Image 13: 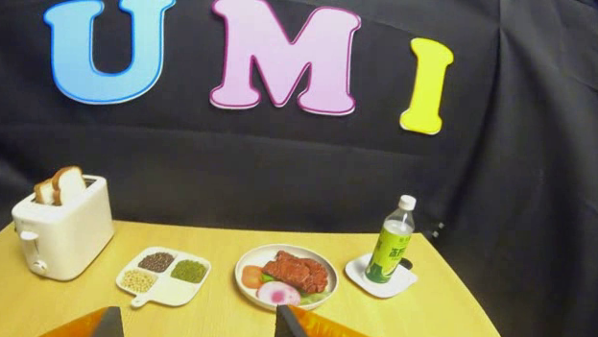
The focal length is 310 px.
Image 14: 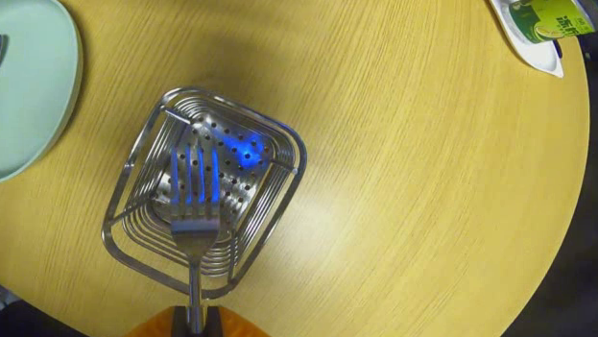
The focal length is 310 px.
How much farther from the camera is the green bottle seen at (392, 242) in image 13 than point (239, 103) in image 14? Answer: 0.322 metres
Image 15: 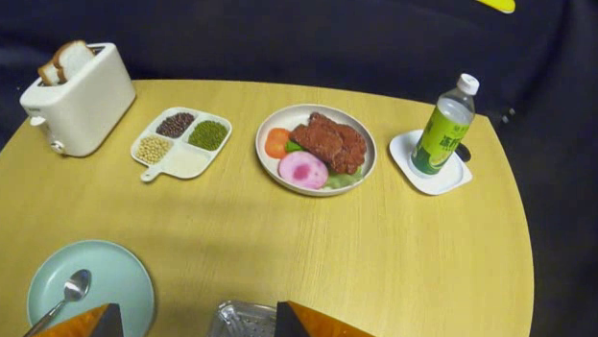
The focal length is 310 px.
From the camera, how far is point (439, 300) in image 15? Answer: 0.369 metres
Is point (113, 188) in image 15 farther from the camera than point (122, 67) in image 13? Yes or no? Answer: No
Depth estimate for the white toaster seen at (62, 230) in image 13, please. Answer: 0.415 metres
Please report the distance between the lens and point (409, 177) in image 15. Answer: 0.495 metres
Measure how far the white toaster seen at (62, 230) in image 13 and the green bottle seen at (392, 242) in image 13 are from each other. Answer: 0.586 metres
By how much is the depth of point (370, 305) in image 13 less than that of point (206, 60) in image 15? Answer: 0.123 metres
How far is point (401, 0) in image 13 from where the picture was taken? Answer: 0.690 metres
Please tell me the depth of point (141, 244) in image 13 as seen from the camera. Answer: 0.629 metres
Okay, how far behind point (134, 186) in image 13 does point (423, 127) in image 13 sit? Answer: 0.115 metres
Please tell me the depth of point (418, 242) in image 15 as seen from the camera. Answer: 0.429 metres
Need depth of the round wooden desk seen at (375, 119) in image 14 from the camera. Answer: 0.243 metres
